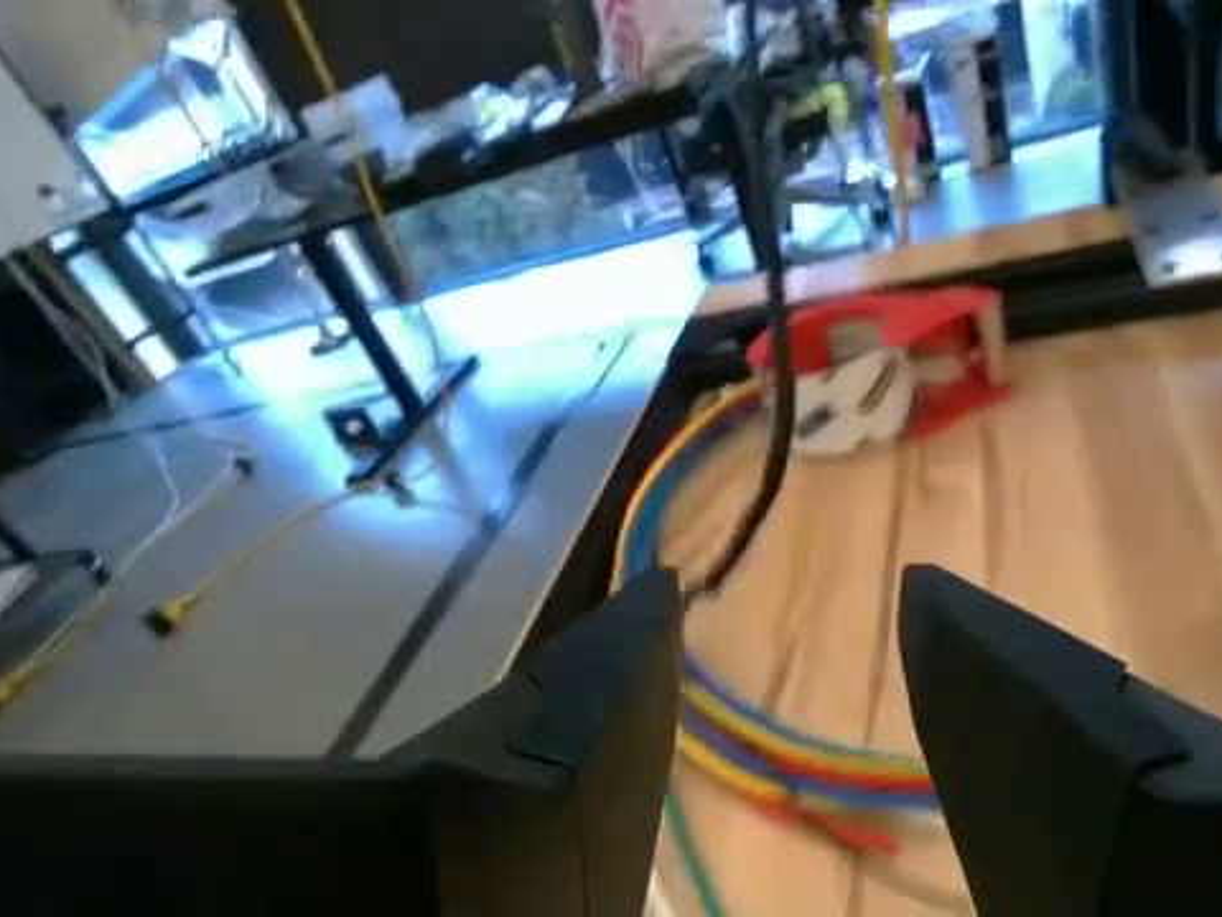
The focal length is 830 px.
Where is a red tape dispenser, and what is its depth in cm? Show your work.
Position in the image: (897, 352)
Endpoints: (798, 378), (1003, 363)
Apparent span = √((1003 - 798)² + (378 - 363)²) = 206 px
Actual span ≈ 11.2 cm
Distance = focal length · actual span / apparent span = 830 · 11.2 / 206 = 45.1 cm
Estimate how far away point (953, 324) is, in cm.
43.6
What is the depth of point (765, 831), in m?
0.288
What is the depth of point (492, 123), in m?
2.045
